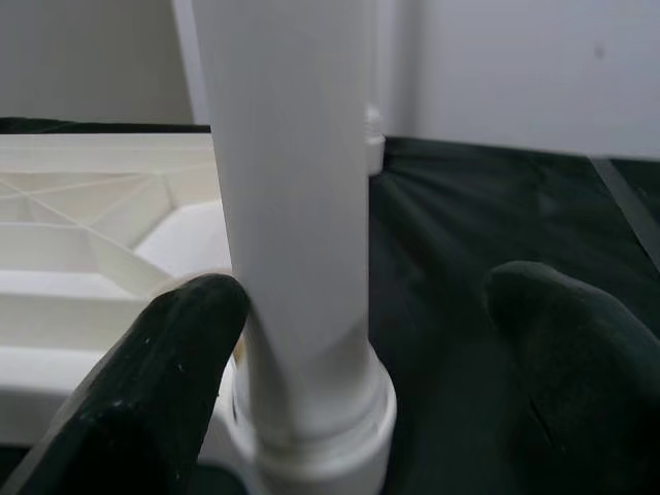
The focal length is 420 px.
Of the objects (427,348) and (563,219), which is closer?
(427,348)

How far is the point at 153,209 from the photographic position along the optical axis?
28.9 cm

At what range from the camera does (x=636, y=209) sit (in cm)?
30.6

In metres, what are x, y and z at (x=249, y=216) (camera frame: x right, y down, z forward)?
(-0.018, -0.006, 0.090)

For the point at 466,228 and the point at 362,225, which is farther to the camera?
the point at 466,228

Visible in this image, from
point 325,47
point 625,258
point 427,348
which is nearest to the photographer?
point 325,47

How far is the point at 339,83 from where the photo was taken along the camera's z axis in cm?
8.5

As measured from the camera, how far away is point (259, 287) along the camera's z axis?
0.10 m

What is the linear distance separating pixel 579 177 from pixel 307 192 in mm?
356

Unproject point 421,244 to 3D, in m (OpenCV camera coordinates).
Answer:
(0.055, 0.002, 0.253)

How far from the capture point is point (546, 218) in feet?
0.96

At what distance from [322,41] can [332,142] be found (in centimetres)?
1.9

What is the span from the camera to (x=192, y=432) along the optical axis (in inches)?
2.64

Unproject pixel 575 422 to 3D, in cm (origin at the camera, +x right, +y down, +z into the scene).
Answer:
(4.0, 2.9, 6.8)

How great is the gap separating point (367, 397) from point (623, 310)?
0.208 feet

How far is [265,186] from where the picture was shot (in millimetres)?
86

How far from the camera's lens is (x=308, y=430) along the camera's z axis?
106mm

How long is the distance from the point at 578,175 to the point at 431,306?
257 millimetres

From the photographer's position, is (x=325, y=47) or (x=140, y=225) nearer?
(x=325, y=47)

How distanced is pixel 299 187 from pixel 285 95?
0.02 meters

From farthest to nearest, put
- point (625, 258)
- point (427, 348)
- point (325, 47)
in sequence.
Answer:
1. point (625, 258)
2. point (427, 348)
3. point (325, 47)

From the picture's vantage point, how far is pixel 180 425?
0.209 ft
